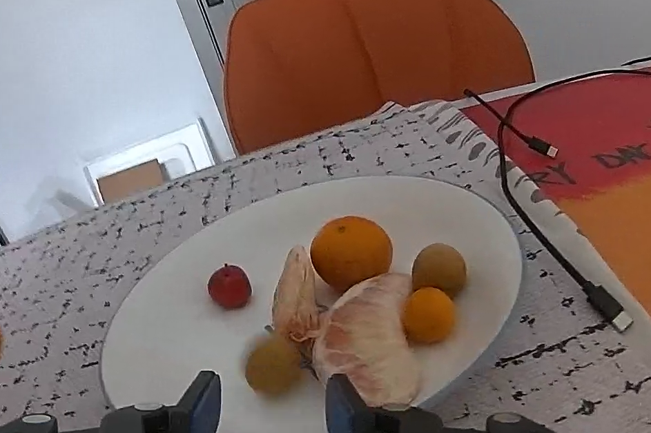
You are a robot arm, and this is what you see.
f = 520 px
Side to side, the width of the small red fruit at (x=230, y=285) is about 0.025 metres.
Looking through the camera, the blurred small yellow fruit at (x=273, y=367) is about 0.225 metres away.
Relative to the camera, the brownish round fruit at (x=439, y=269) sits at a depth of 0.230 metres.
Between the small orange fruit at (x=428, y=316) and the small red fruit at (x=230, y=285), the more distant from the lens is the small red fruit.
